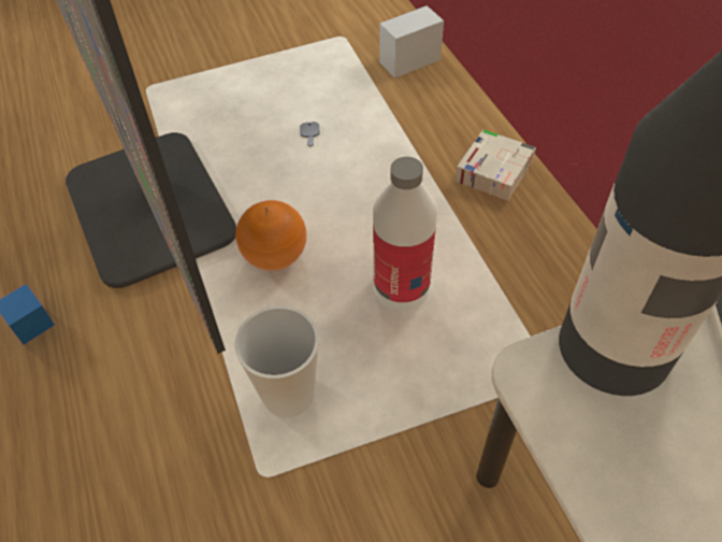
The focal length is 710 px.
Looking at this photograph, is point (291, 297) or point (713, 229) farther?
point (291, 297)

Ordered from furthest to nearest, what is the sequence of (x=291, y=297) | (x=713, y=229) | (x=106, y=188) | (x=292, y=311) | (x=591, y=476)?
(x=106, y=188)
(x=291, y=297)
(x=292, y=311)
(x=591, y=476)
(x=713, y=229)

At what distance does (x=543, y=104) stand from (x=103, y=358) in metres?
1.874

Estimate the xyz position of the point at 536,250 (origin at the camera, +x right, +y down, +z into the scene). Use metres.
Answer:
(0.201, -0.024, 0.829)

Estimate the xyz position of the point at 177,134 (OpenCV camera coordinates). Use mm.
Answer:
(-246, -183, 947)

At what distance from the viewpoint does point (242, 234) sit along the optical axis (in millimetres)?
773

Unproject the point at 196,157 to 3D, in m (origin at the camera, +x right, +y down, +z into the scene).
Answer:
(-0.215, -0.148, 0.919)

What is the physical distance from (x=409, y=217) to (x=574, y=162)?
63.13 inches

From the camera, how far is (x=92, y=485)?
0.667 metres

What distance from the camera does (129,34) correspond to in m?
1.108

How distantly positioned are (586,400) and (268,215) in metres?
0.406

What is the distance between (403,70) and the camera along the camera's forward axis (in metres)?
1.021

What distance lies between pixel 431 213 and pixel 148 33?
66.7 centimetres

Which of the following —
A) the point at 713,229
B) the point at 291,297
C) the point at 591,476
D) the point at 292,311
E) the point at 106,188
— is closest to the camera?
the point at 713,229

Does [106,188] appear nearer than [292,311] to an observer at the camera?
No

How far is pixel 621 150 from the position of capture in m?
2.168

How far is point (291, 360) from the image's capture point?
719 millimetres

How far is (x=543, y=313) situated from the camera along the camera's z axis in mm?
777

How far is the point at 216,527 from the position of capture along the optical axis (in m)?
0.642

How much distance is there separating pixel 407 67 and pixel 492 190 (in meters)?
0.259

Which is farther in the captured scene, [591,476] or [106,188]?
[106,188]

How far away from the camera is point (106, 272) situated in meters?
0.808

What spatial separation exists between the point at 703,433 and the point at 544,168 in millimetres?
496
